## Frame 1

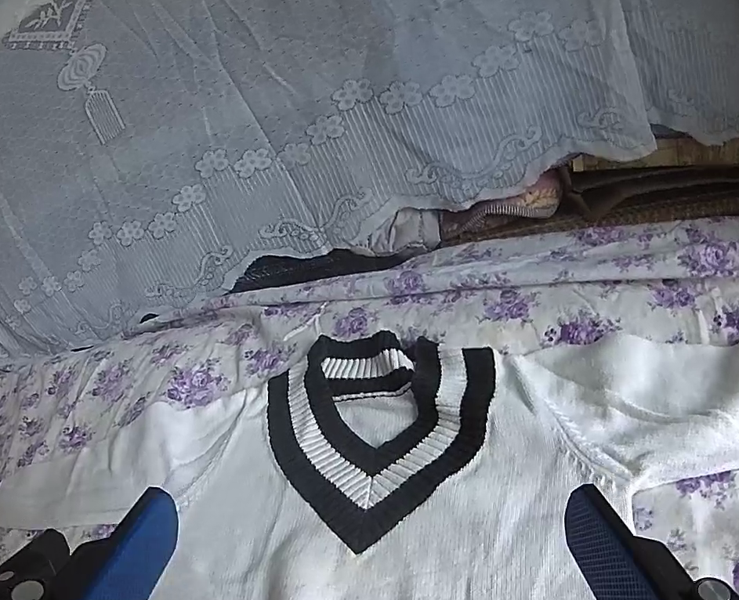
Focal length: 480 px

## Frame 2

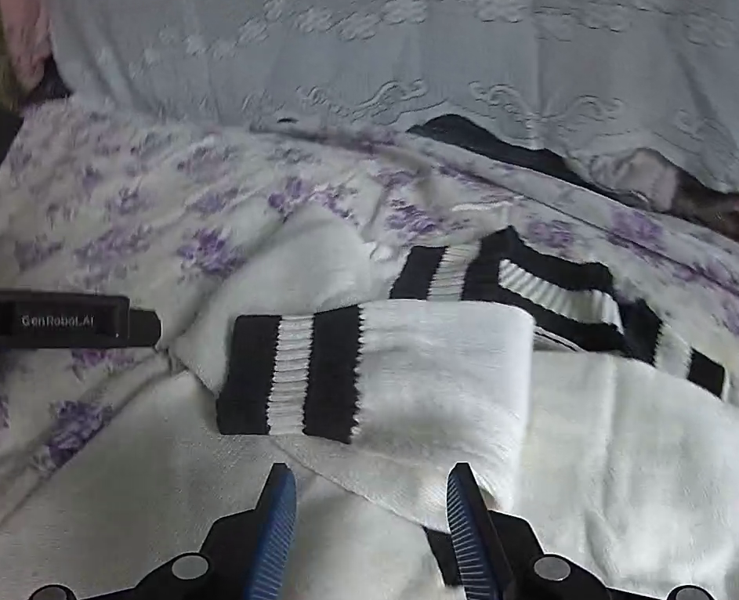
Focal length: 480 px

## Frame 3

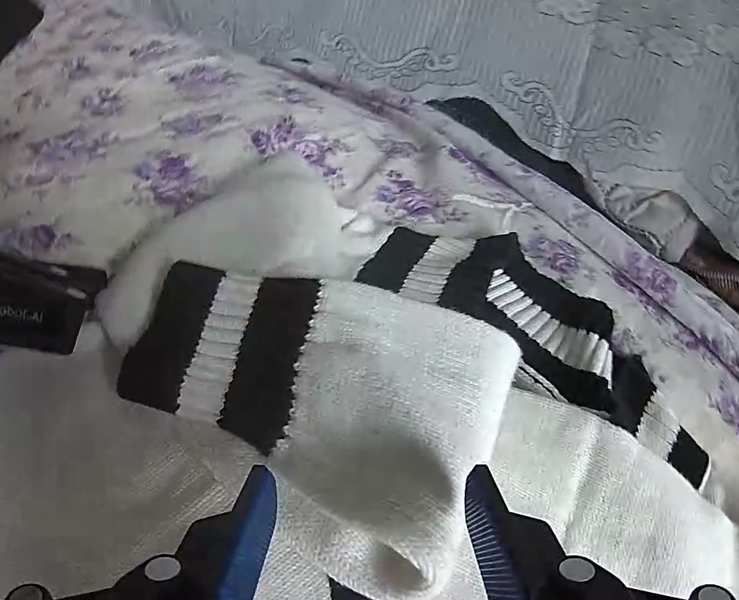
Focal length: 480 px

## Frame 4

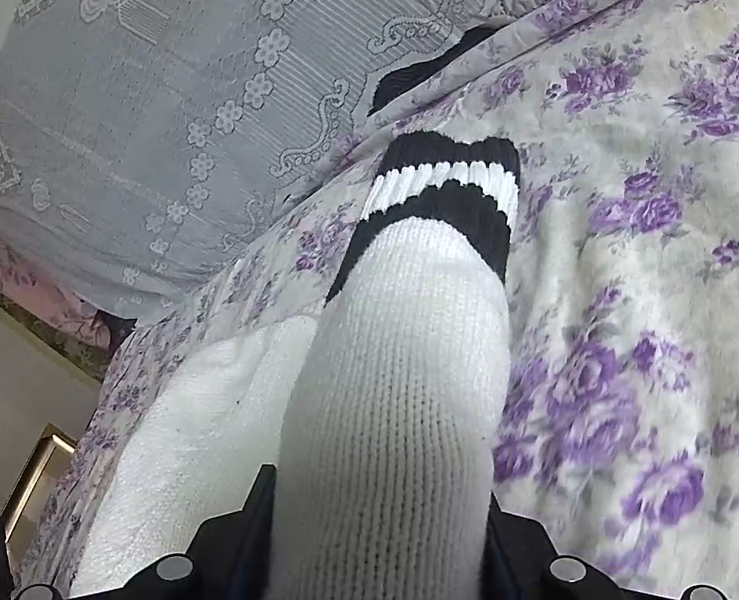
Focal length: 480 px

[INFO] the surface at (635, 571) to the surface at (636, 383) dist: 54 millimetres
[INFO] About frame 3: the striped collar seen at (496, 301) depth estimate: 258 millimetres
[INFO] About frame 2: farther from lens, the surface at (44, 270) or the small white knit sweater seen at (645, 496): The surface at (44, 270)
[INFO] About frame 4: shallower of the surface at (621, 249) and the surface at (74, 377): The surface at (621, 249)
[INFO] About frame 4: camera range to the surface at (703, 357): 106 millimetres
